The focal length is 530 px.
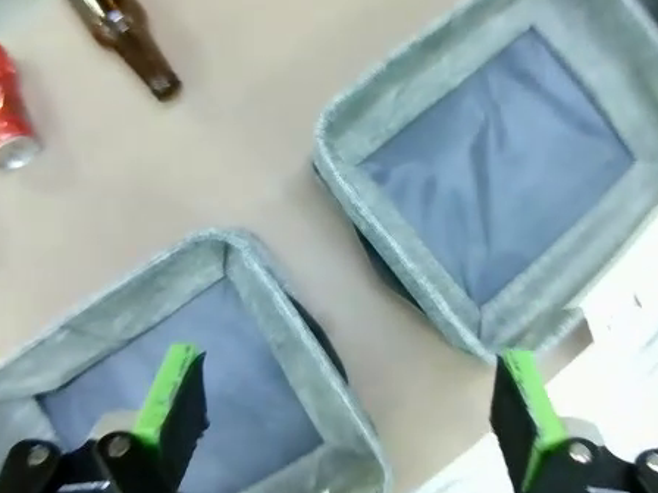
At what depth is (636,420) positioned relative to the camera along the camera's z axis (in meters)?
0.553

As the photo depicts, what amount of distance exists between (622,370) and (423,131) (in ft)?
1.267

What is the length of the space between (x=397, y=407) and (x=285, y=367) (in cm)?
10.0

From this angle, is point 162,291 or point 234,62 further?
point 234,62

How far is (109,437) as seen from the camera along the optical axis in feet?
0.324

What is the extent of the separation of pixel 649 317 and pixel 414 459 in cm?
22.9

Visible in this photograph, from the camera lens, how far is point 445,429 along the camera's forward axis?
422mm

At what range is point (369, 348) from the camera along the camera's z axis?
43.0cm

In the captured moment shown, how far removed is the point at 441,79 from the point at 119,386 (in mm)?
379

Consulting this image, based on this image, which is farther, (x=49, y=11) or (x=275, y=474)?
(x=49, y=11)

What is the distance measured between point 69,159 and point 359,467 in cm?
36.9

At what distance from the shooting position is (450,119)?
439 millimetres

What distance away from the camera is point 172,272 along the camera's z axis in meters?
0.375

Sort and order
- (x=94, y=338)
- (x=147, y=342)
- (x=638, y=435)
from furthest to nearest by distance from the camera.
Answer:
(x=638, y=435) > (x=147, y=342) > (x=94, y=338)

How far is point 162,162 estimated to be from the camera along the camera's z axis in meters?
0.446

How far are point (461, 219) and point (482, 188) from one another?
0.032 metres

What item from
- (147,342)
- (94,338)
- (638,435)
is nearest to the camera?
(94,338)

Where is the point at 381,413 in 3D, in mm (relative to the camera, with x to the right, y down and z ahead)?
(43, 138, 425)

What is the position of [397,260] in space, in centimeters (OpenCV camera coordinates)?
(4.5, 0.9, 35.1)

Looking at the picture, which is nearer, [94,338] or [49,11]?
[94,338]

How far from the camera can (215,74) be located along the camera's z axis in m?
0.453

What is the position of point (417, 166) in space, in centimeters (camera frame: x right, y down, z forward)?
(7.4, -6.6, 43.6)

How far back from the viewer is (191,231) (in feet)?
1.443
